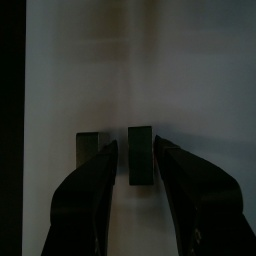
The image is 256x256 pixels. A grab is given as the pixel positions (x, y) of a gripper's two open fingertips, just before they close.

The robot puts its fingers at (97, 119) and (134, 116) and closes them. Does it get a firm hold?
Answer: No

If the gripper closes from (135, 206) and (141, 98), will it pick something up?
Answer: Yes

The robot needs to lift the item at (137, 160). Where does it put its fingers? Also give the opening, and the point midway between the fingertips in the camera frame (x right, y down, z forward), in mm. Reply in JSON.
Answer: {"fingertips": [[120, 153], [164, 152]], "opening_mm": 43, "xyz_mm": [13, 18, 153]}

